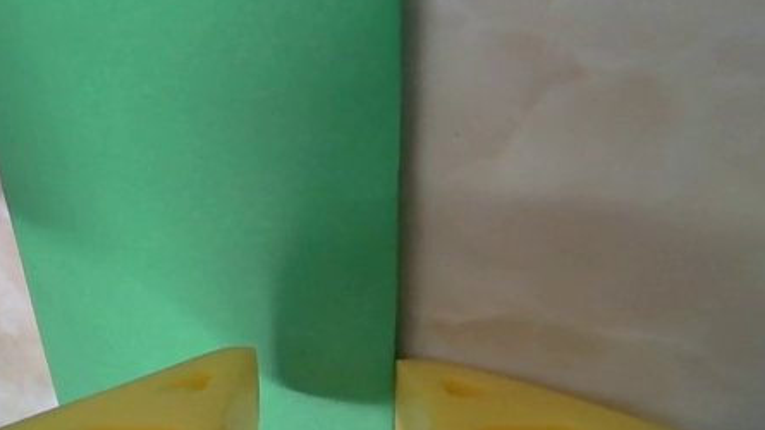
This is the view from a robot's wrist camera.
In the gripper's camera frame: up or down to point at the paper at [191, 47]?
Options: up | down
up
Side offset from my fingertips to the paper at [191, 47]? A rough figure will do.
2cm to the left
What distance separates the paper at [191, 47] from the camera?
Options: 4cm | 20cm | 2cm | 9cm
9cm
